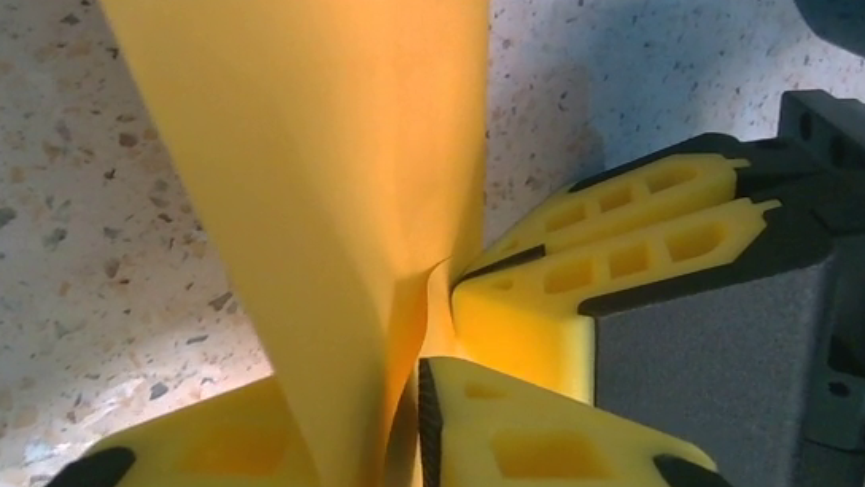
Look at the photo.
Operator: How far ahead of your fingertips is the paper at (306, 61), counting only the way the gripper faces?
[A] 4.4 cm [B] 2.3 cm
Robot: [B]
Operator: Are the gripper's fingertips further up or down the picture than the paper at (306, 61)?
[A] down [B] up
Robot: [A]
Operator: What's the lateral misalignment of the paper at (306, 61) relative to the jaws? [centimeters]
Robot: 1.4 cm left
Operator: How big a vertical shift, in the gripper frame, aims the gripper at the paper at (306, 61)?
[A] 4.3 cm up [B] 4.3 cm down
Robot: [A]
